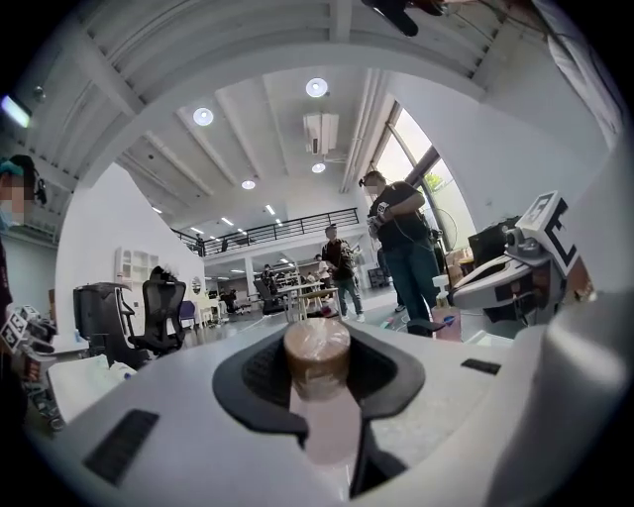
**The spot at pixel (421,172) is how far from the camera (m)?**
About 2.78 m.

**How far away does the spot at pixel (391,260) sit from the point where this was shot (m)?**
About 1.36 m.

**Distance of the spot at pixel (418,157) from the lens (m)?**
About 2.81 m.

**Distance between the spot at pixel (291,229) and the spot at pixel (391,260) please
Report lengths in m.**
About 5.48 m.

**Give me the range from the camera to the spot at pixel (291,229). Report lengths in m.**
About 6.44 m.

**camera to the spot at pixel (322,211) distance pls
Report lengths in m.**
About 6.59 m.

**How much distance separates the camera from the spot at pixel (254,170) (m)?**
About 6.03 m.

**Compute the depth of the spot at pixel (227,270) in camera coordinates. Report lengths in m.**
About 6.33 m.

